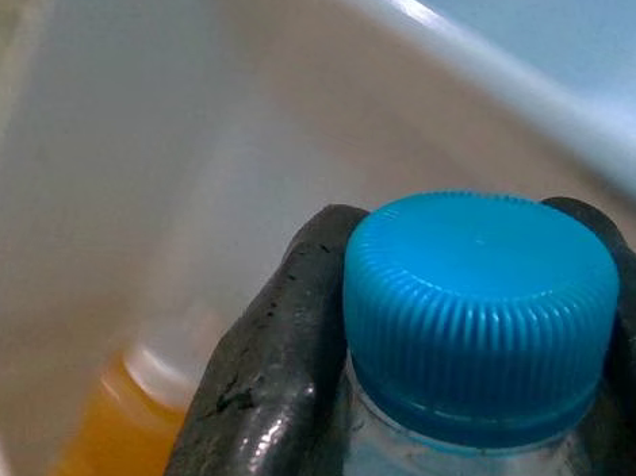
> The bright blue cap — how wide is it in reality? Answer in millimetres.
~30 millimeters
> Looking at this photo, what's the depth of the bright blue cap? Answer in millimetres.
~57 millimeters
